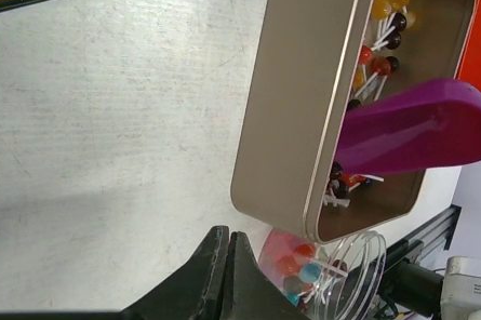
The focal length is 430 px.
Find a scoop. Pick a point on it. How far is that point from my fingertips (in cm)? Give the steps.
Where the fingertips would meet: at (228, 239), depth ~ 14.9 cm
Scoop: at (438, 123), depth ~ 25.3 cm
Forward = object depth - fingertip depth = 25.3 - 14.9 = 10.4 cm
Right of the fingertips ~ 12.2 cm
Down from the fingertips ~ -5.7 cm
Total distance = sqrt(forward**2 + right**2 + down**2) = sqrt(10.4**2 + 12.2**2 + (-5.7)**2) = 17.0 cm
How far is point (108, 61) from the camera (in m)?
0.171
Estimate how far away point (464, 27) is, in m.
0.318
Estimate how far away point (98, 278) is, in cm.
20.1
